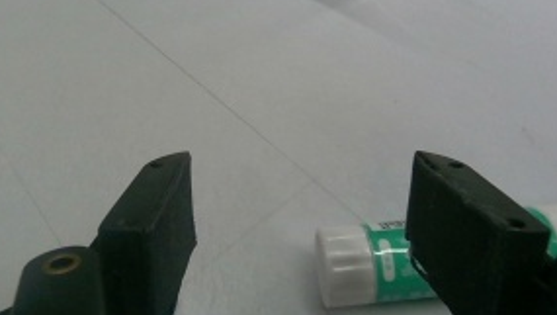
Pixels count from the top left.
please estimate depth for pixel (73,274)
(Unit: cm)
Around 6.3 cm.
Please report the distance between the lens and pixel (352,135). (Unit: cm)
The depth is 19.1 cm.
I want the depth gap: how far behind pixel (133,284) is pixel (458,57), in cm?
I'd say 15.3 cm.
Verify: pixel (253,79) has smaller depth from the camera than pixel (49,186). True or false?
False
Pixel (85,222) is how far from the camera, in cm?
I'd say 16.6 cm.
